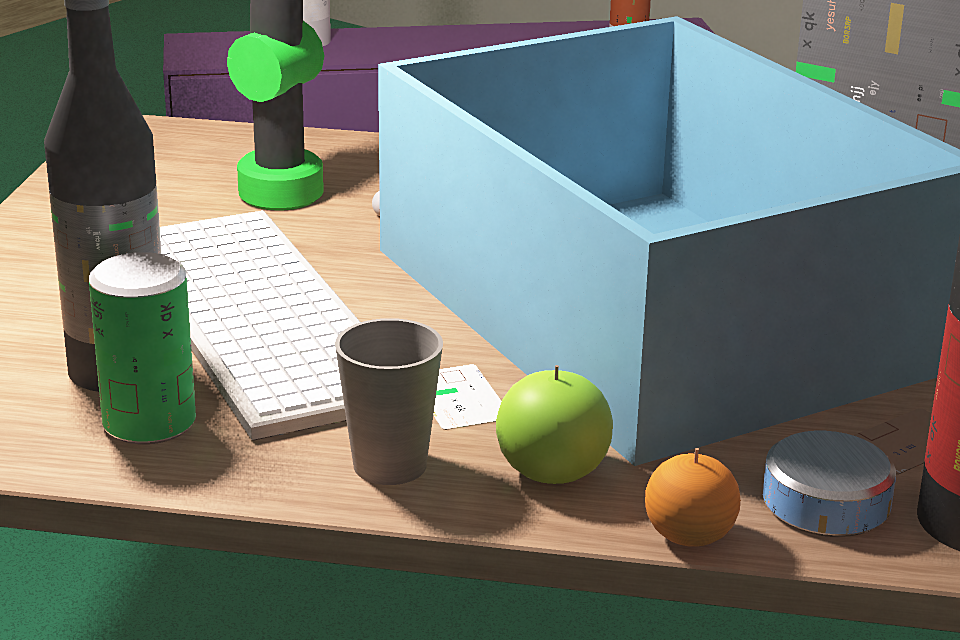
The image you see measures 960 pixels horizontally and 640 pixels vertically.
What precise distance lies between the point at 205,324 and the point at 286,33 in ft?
1.035

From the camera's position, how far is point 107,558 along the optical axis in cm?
242.2

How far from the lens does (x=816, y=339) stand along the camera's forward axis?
1.252m

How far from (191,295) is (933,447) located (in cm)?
60.0

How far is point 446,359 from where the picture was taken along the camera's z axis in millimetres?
1348

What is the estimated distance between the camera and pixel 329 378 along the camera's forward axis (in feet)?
4.211

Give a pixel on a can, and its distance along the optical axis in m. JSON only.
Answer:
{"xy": [143, 347], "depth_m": 1.190}

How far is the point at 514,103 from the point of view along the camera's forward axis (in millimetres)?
1517

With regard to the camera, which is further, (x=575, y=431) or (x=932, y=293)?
(x=932, y=293)

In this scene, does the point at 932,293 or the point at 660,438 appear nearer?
the point at 660,438

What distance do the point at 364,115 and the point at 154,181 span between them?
124.2 centimetres

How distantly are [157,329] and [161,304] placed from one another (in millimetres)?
18

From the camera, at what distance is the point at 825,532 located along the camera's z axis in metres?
1.135

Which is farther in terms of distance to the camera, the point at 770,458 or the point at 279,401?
the point at 279,401

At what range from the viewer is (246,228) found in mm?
1520

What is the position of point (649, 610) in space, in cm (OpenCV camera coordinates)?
(22.6, 38.8, 233.6)

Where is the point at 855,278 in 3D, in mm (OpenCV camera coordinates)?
(268, -30, 1246)

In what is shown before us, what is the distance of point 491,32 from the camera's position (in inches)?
102.24
